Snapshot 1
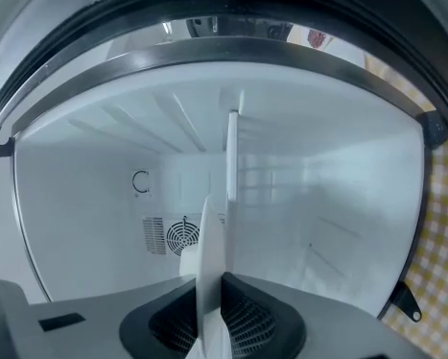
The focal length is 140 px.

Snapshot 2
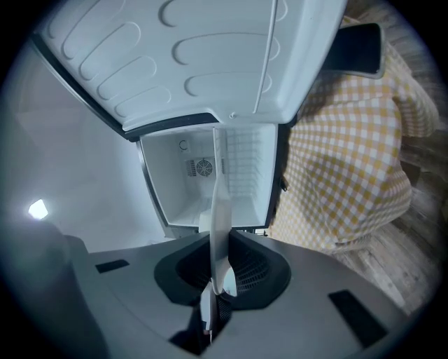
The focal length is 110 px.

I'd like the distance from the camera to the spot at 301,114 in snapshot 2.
19.3 centimeters or so.
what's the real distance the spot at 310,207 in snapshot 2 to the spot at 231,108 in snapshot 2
Roughly 26.2 centimeters in a straight line.
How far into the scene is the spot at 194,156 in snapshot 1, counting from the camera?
The camera is 27.1 centimeters from the spot at 194,156 in snapshot 1.
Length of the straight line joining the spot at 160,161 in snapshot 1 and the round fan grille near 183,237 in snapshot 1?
That's roughly 15.9 centimeters.
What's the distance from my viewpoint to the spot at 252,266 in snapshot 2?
6.8 centimeters.
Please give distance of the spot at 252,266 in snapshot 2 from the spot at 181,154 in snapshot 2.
It's about 53.0 centimeters.
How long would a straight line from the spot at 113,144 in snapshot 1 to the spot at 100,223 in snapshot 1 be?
I'd say 14.6 centimeters.
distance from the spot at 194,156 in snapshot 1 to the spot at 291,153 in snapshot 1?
I'd say 17.6 centimeters.
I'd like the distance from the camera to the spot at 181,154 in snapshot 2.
It's about 50.3 centimeters away.
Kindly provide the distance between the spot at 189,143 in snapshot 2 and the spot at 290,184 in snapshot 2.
They're about 45.0 centimeters apart.
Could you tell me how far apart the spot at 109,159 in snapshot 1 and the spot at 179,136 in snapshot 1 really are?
Close to 16.1 centimeters.
